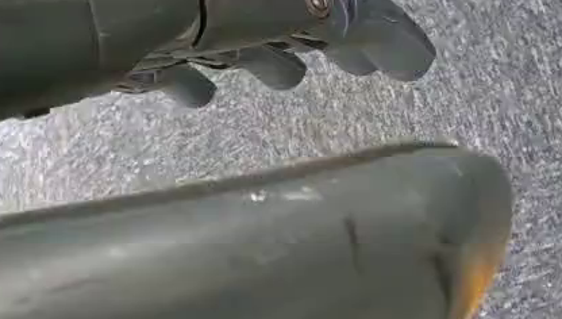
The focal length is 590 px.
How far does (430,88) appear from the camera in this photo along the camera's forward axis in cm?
72.2

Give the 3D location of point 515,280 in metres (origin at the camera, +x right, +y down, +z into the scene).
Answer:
(0.238, 0.123, 0.591)

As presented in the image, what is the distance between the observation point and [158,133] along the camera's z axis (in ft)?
3.250

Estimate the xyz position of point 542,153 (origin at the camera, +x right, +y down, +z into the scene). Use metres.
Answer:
(0.271, -0.006, 0.615)

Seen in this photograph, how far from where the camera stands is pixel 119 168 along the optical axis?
1032 mm

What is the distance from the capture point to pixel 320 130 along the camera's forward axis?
0.802 metres

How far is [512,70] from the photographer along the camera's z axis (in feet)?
2.177

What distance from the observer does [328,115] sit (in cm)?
80.1

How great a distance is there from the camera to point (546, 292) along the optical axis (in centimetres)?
57.0

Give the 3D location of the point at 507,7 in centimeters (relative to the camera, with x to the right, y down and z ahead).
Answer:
(26.0, -17.4, 69.2)

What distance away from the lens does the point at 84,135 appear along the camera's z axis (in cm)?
111.9

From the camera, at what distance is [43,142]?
1202mm

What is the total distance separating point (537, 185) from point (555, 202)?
2.6 centimetres

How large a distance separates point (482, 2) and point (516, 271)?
1.058 ft

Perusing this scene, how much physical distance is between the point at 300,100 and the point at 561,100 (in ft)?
1.122
